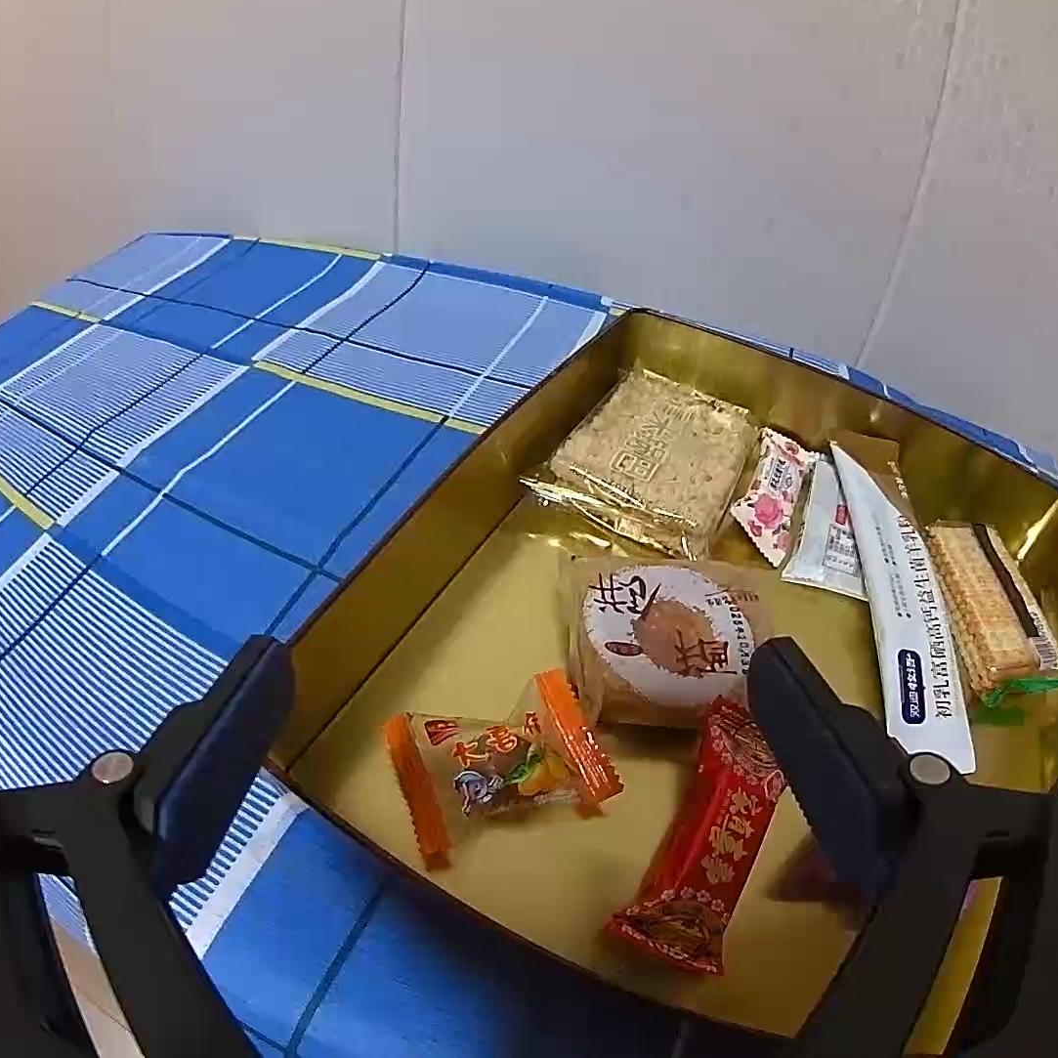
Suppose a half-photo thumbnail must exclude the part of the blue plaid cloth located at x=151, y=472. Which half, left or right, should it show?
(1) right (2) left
(1)
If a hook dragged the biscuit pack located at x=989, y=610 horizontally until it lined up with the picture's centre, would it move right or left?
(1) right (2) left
(2)
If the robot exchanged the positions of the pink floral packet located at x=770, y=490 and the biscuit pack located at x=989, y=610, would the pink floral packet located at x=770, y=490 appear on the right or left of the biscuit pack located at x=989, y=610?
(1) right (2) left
(1)
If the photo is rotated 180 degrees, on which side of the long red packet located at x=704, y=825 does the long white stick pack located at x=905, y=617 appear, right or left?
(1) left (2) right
(1)
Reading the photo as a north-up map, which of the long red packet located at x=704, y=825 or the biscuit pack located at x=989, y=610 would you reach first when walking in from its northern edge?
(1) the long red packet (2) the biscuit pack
(2)
